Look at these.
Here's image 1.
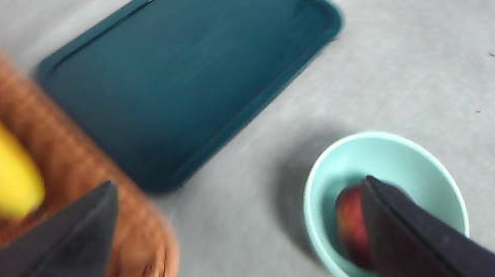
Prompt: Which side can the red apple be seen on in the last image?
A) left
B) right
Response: B

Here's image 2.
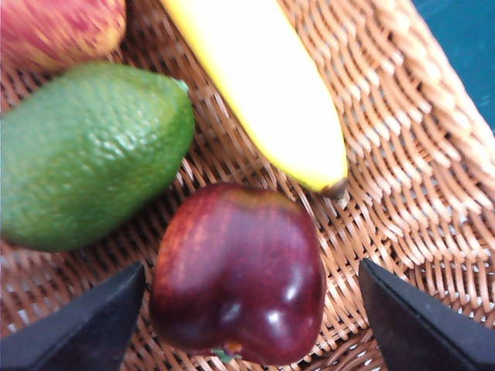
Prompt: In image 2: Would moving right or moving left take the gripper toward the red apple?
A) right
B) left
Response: B

